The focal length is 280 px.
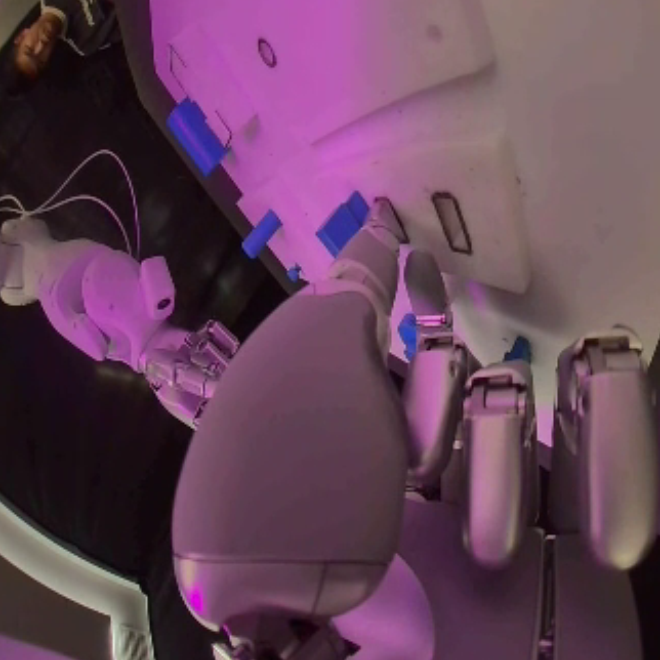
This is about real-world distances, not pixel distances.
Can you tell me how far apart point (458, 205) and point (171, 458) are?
1.368m

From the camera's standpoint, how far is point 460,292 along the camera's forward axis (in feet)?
0.453

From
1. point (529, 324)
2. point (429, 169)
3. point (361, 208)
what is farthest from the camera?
point (361, 208)

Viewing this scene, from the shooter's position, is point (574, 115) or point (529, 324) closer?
point (574, 115)

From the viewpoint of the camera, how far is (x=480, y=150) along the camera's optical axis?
6.7 cm

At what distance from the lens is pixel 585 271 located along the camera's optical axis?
66 mm

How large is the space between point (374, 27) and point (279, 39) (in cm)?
5.2

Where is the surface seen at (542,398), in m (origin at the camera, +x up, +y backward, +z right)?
(-0.035, -0.137, 0.129)

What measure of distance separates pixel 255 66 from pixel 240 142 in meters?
0.115

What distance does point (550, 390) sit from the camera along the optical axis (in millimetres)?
125

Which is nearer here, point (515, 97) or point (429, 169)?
point (515, 97)

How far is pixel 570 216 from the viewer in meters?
0.060

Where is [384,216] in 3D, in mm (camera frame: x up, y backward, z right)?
(39, -115, 22)

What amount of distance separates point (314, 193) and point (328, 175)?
42 millimetres

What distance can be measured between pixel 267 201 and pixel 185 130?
101mm

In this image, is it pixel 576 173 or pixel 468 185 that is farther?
pixel 468 185

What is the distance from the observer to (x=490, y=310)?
126 mm

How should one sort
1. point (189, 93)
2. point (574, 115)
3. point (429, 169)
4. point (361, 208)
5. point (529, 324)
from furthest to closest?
point (189, 93), point (361, 208), point (529, 324), point (429, 169), point (574, 115)

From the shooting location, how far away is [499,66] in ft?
0.165

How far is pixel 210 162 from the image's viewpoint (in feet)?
0.792

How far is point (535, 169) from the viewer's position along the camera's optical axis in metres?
0.061

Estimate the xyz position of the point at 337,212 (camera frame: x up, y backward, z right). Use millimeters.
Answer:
(44, -129, 2)
